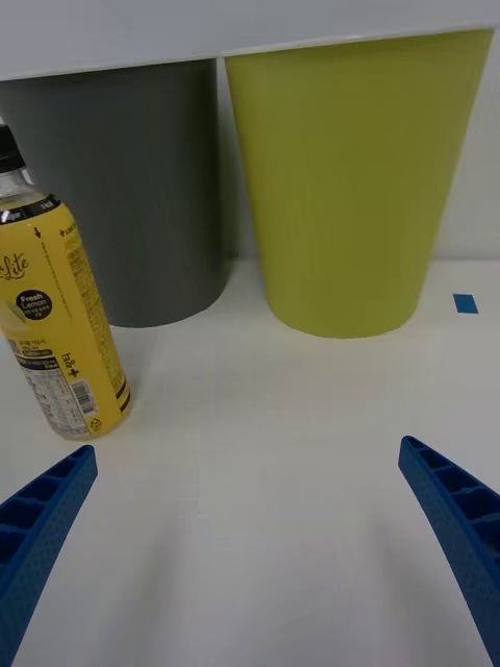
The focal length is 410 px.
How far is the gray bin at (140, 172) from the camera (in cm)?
36.2
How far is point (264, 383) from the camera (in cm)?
33.9
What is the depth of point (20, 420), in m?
0.32
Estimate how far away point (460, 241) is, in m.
0.48
